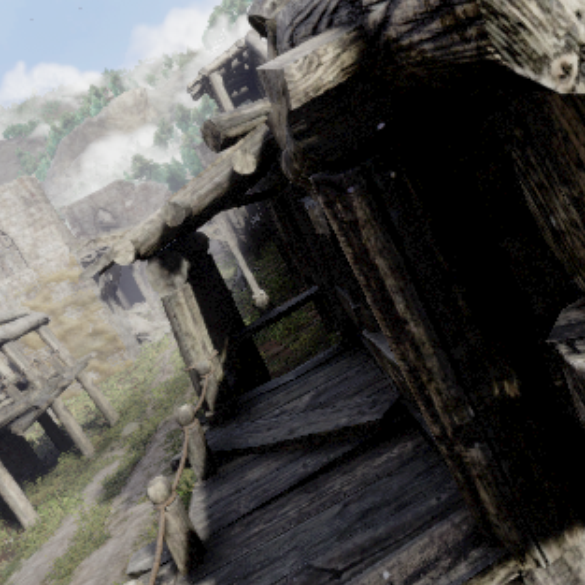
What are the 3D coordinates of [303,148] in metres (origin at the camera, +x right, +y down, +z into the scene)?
(0.06, -0.75, 3.04)

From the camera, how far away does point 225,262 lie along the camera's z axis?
4915cm

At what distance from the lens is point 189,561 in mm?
4886

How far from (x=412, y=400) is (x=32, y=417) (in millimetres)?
16636

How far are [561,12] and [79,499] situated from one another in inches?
643

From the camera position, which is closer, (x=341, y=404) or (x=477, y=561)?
(x=477, y=561)

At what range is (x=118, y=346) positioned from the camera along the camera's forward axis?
31.8 m

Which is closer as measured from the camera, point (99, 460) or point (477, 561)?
point (477, 561)

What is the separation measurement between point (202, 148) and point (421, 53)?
202 feet

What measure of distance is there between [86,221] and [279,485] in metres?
53.3

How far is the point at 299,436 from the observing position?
583 cm

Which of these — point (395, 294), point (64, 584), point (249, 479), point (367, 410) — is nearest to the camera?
point (395, 294)

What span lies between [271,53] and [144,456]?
14390mm

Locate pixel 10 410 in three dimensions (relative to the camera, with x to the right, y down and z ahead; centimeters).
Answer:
(-809, 332, 1758)

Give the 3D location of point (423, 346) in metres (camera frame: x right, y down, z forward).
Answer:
(0.65, 0.26, 2.98)

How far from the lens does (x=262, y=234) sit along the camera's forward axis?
2121 inches

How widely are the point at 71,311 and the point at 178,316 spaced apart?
2562 centimetres

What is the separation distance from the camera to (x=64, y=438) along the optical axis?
23.3 meters

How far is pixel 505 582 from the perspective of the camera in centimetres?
309

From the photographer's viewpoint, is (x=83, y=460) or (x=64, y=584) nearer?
(x=64, y=584)

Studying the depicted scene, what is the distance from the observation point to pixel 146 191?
55.0 metres

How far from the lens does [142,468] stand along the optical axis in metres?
15.3

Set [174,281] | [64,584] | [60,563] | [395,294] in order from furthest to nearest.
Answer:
[60,563] → [64,584] → [174,281] → [395,294]
